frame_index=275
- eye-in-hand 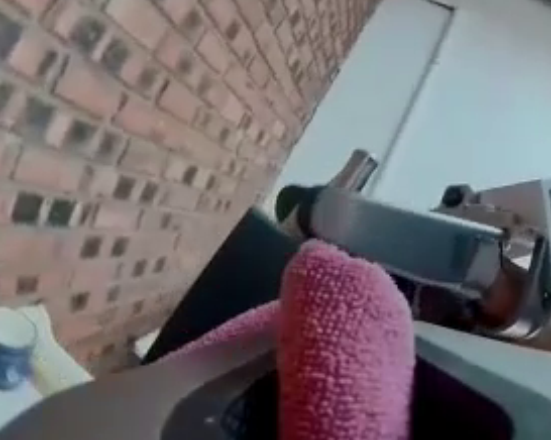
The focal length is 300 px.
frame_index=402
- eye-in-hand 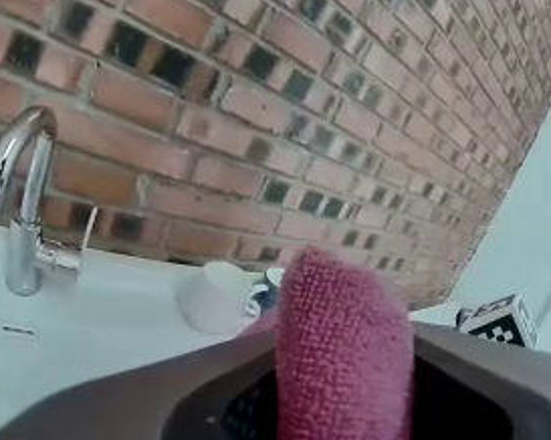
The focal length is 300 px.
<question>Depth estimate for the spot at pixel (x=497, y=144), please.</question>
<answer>82.9 centimetres</answer>
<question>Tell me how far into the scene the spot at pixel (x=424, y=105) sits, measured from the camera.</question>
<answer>60.9 centimetres</answer>
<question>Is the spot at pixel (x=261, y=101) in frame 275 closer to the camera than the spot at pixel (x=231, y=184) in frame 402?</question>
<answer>no</answer>
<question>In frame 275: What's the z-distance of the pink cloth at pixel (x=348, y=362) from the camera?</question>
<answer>7.3 centimetres</answer>
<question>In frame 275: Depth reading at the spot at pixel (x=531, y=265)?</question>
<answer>12.2 centimetres</answer>
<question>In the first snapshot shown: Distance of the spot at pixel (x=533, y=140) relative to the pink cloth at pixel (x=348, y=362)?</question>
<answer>150.7 centimetres</answer>
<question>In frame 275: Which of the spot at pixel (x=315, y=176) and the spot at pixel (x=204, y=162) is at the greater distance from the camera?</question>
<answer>the spot at pixel (x=315, y=176)</answer>
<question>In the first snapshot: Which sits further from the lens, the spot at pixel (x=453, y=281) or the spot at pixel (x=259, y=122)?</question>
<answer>the spot at pixel (x=259, y=122)</answer>
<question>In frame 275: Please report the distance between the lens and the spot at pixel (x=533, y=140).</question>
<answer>100.1 centimetres</answer>
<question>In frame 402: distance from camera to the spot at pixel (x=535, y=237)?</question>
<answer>92.3 centimetres</answer>
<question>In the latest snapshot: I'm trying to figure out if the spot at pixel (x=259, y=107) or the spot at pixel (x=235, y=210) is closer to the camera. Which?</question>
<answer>the spot at pixel (x=259, y=107)</answer>
